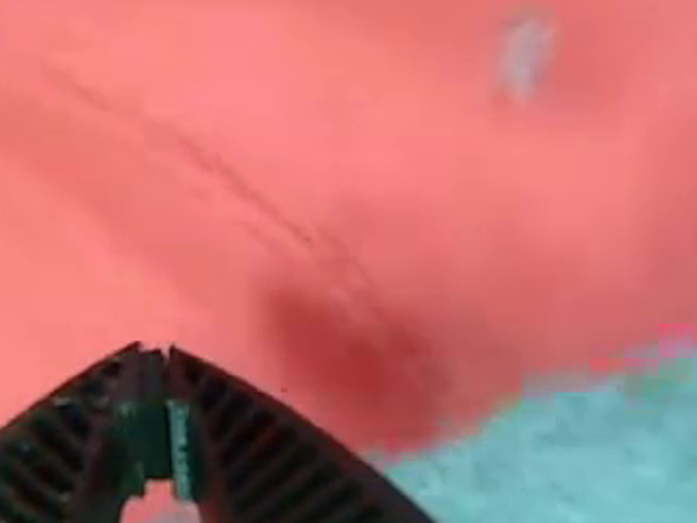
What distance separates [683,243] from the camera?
150mm

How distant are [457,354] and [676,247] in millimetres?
35

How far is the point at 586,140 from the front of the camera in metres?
0.14

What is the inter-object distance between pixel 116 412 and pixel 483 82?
65 millimetres

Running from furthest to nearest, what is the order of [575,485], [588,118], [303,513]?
[575,485]
[588,118]
[303,513]

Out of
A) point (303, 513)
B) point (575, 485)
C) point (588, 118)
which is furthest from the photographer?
point (575, 485)

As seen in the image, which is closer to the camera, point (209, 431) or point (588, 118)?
point (209, 431)

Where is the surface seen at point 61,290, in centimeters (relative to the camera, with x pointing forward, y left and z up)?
(14.3, 4.3, -0.4)

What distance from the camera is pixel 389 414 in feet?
0.51

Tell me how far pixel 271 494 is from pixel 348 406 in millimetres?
50

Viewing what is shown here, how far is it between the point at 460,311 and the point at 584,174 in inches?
1.05

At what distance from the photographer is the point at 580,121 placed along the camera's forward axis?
13.6 cm

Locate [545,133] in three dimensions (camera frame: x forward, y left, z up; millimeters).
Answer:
(137, -27, 17)

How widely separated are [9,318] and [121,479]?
4.2cm

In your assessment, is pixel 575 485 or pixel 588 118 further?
pixel 575 485

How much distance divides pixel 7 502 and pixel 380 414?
0.07 m

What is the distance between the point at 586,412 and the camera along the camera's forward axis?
0.17 m

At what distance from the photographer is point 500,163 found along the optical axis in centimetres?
13.8

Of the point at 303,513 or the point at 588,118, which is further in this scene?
the point at 588,118

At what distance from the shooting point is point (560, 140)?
137mm

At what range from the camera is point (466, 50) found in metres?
0.13

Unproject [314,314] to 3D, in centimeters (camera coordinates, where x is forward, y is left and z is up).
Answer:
(14.5, 0.5, -0.8)

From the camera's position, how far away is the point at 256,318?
14.5 cm
